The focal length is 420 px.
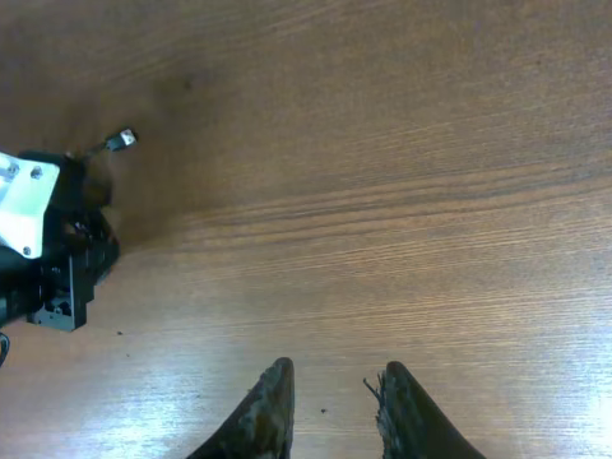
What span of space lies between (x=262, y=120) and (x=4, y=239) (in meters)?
0.205

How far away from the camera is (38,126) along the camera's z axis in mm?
451

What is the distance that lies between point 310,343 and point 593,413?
0.223 metres

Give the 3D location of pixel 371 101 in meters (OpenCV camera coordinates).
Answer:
(0.053, -0.101, 0.324)

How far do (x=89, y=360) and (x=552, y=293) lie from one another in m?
0.447

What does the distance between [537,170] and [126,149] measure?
364mm

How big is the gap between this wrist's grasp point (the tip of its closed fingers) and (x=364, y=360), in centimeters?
26.4

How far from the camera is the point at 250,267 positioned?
37.5cm

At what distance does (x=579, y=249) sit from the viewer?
0.913 feet

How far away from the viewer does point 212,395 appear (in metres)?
0.401

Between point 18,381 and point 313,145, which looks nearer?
point 313,145

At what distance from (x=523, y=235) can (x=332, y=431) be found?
230 mm

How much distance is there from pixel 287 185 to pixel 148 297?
0.184m

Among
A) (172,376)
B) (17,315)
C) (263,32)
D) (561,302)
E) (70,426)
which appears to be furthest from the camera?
(70,426)

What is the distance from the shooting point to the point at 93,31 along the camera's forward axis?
0.416 meters

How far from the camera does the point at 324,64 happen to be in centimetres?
33.6

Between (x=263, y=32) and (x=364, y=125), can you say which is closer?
(x=364, y=125)

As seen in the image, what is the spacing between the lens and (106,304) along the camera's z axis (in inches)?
17.26

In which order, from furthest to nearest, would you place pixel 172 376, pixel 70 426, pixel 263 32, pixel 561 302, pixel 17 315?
pixel 70 426, pixel 172 376, pixel 263 32, pixel 17 315, pixel 561 302

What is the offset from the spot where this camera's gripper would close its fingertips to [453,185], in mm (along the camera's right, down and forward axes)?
(104, -68, 212)

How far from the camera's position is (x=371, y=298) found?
0.337 m

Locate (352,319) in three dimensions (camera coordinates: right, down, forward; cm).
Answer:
(4.0, 7.5, 34.4)

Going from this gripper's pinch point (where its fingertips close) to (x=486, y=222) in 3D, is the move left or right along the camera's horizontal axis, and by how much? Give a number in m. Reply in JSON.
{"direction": "right", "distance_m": 0.128}

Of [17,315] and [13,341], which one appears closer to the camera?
[17,315]

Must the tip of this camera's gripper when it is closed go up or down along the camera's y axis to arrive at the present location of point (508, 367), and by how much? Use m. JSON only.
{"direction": "down", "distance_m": 0.071}

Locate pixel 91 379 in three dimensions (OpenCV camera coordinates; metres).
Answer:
(-0.224, 0.158, 0.454)

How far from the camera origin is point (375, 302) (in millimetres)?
336
